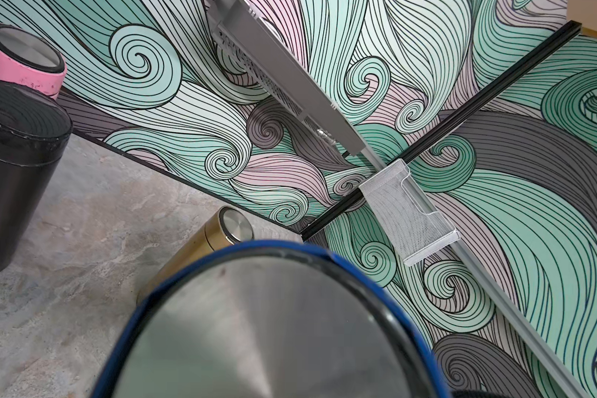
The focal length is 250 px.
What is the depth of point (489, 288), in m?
0.601
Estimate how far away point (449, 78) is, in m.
0.696
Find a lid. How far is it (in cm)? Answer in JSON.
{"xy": [18, 125], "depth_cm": 19.9}
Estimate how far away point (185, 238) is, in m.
0.561
